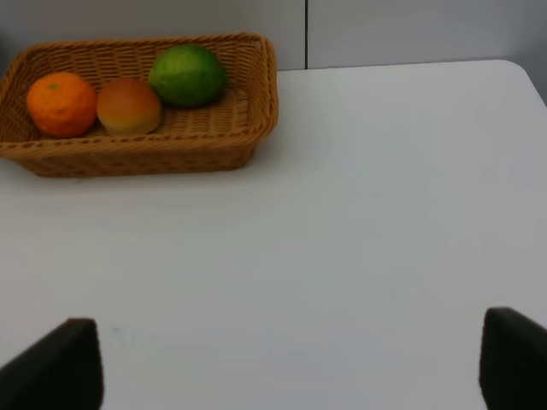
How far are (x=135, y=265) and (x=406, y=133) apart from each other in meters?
0.317

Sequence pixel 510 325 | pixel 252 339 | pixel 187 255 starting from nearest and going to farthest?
pixel 510 325 < pixel 252 339 < pixel 187 255

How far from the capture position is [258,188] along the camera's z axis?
52.4cm

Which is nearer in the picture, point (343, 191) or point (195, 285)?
point (195, 285)

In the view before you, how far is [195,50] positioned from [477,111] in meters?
0.321

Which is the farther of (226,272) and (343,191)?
(343,191)

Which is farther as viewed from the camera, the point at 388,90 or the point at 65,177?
the point at 388,90

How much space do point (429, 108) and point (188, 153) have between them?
0.930ft

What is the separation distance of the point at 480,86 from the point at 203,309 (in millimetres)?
421

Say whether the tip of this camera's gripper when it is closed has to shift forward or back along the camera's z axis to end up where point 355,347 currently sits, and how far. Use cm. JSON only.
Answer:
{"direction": "forward", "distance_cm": 28.0}

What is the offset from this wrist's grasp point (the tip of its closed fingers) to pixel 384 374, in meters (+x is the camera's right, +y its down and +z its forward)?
(0.078, 0.092, 0.264)

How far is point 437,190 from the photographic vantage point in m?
0.505

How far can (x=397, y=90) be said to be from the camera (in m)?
0.620

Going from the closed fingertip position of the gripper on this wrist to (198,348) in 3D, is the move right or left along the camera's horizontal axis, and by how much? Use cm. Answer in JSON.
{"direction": "left", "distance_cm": 6.3}

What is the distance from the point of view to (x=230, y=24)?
60.9 cm

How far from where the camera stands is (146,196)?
1.729ft

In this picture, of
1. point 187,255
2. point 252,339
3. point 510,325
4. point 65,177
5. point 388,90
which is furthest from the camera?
point 388,90

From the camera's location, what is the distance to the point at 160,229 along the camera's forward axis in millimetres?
495

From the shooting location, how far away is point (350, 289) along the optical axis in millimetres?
435

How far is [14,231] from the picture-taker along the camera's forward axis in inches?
19.87

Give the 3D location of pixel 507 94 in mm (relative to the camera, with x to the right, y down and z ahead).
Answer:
(271, -132, 600)

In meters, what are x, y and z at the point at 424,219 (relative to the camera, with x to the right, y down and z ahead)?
(0.142, 0.009, 0.482)

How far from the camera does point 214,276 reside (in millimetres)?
453

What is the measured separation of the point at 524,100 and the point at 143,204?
0.439 m

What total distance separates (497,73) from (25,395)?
65.5cm

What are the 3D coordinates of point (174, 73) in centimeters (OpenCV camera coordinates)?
(-10.4, -14.5, 55.4)

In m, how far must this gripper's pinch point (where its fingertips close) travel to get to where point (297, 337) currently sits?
0.297
